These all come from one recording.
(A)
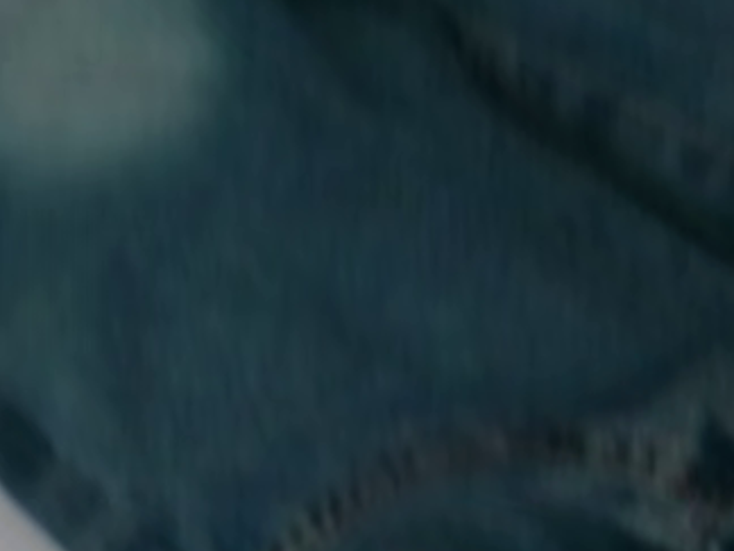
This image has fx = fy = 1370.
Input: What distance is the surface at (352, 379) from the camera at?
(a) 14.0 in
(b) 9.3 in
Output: a
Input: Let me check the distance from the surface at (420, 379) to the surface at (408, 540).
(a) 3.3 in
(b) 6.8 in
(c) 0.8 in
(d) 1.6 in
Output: d
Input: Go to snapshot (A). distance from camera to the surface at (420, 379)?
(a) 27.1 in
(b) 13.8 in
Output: b
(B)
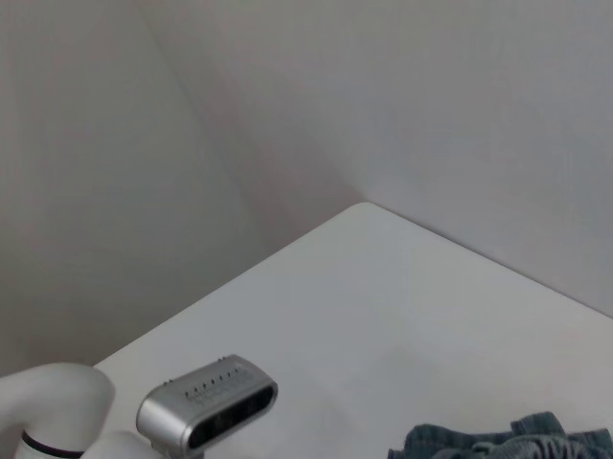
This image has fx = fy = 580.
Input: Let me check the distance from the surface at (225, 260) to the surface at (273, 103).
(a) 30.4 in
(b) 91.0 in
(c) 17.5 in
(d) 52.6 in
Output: a
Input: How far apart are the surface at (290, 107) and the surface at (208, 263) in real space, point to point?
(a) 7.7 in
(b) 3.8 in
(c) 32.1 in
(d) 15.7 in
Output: c
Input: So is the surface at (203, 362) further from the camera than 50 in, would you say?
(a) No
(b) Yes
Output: a
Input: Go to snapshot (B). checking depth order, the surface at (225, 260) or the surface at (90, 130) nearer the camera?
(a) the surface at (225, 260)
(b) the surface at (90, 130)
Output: b
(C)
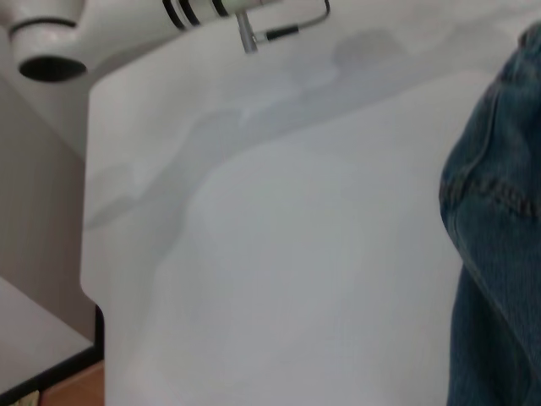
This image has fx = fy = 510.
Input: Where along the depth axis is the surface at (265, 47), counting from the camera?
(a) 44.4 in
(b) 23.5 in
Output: b
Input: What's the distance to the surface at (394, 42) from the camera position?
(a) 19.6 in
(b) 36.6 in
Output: a
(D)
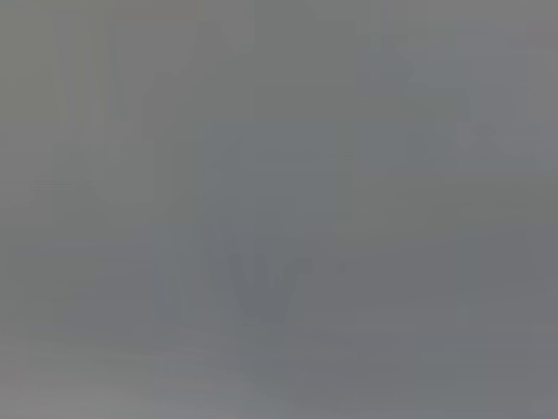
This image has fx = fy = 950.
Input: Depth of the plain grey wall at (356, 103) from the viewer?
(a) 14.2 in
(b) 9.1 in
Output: a
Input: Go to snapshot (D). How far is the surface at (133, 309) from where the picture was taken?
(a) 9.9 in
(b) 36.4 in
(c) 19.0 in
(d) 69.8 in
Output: c
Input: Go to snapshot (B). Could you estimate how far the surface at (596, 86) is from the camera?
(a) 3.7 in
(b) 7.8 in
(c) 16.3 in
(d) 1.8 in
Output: c
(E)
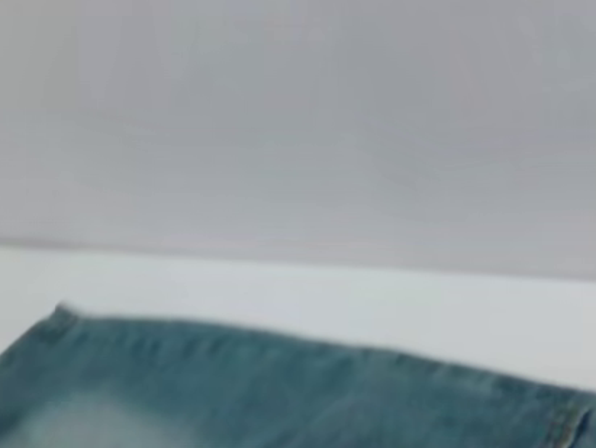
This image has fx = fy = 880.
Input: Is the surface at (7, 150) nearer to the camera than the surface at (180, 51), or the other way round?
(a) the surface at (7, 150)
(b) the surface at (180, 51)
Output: b
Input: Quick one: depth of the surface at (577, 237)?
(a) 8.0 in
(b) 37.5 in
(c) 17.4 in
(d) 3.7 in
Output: c
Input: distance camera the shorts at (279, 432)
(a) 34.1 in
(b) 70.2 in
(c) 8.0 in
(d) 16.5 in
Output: d
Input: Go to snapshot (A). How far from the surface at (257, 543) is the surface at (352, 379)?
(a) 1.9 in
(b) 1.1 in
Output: a
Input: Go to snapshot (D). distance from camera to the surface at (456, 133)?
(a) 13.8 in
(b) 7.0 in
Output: a
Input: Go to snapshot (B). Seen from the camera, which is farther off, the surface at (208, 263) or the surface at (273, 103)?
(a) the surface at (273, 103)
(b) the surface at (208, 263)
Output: b
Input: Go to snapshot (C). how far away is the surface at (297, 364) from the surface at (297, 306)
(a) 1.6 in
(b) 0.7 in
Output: a
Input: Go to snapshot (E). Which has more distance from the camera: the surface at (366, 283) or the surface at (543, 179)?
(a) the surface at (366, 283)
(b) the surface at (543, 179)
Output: a
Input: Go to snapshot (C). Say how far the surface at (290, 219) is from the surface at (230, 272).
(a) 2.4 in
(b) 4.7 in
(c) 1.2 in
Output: a
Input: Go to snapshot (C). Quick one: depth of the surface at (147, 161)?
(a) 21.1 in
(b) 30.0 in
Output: a
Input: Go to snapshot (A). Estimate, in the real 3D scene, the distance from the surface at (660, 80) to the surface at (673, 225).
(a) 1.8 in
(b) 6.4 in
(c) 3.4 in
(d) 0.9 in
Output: a
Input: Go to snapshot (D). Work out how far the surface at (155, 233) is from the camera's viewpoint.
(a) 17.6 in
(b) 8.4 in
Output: a
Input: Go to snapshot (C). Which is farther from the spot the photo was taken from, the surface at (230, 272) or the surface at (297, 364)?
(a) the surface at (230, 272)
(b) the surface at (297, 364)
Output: a
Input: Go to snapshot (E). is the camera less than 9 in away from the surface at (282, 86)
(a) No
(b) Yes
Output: a
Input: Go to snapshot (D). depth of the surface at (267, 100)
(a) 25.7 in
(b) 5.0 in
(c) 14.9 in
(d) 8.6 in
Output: c
